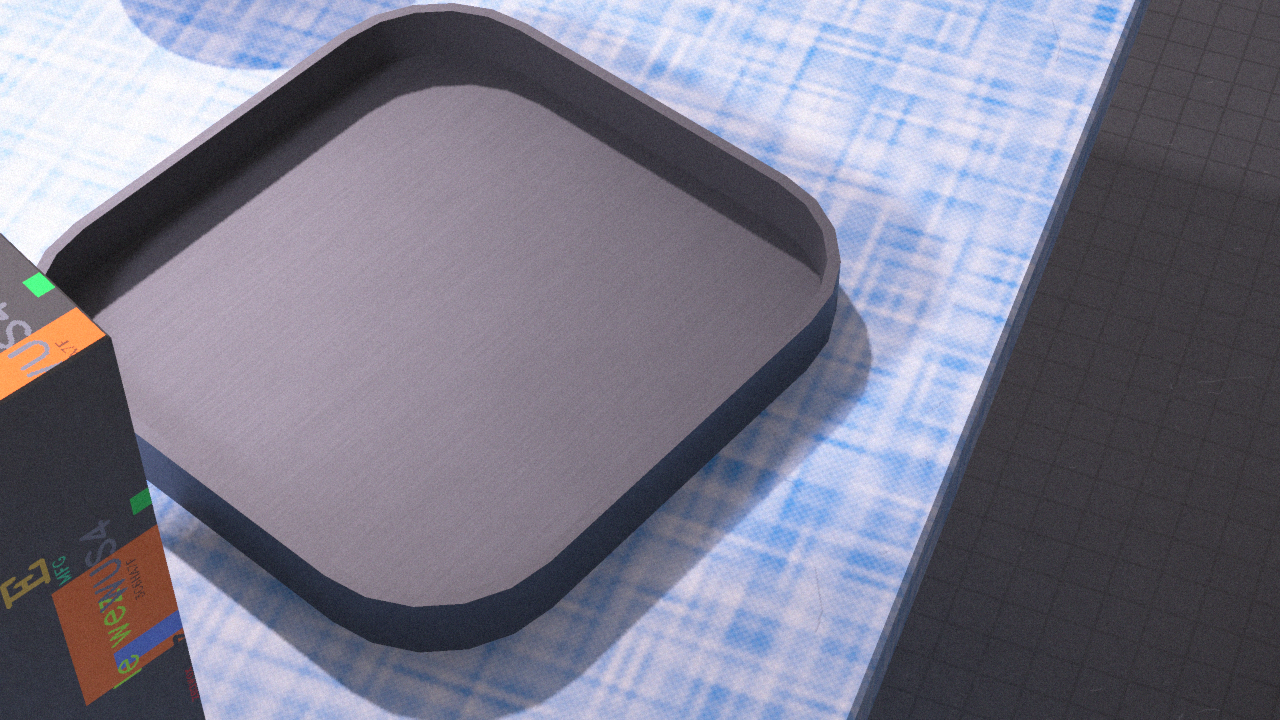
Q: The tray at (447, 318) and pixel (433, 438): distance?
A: 5.2 centimetres
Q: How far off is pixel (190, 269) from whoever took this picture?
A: 83.0 centimetres
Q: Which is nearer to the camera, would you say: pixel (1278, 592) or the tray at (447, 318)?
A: the tray at (447, 318)
